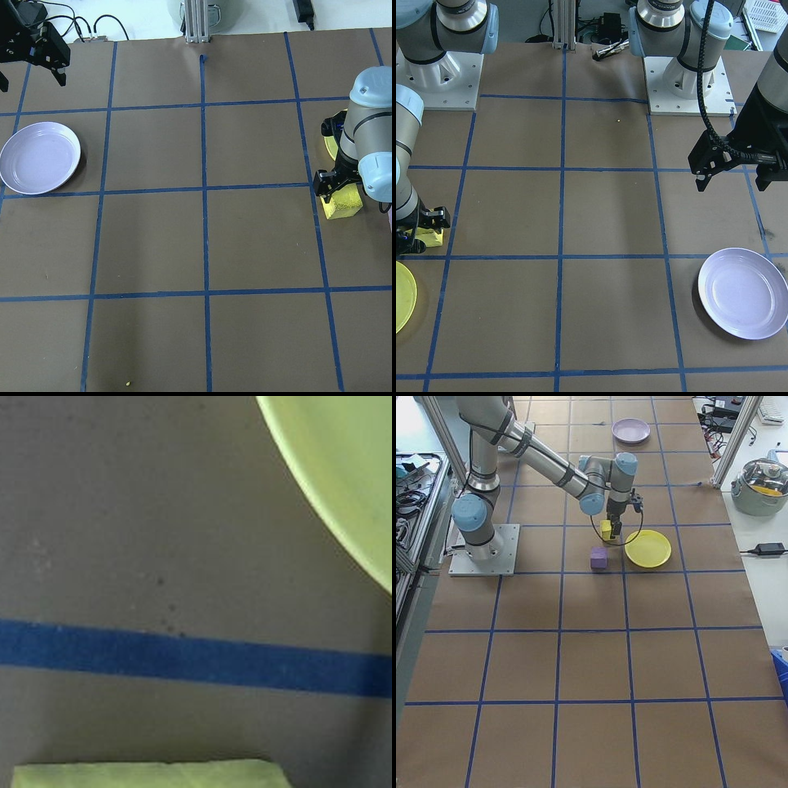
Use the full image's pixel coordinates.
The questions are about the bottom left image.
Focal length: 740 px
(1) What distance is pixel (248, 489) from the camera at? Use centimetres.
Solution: 15.7 centimetres
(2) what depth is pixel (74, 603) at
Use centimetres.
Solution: 15.6 centimetres
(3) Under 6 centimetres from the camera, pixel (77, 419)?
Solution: no
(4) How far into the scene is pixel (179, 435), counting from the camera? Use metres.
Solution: 0.152 metres
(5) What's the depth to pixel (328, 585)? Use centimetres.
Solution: 16.4 centimetres
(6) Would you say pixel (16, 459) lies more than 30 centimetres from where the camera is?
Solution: no
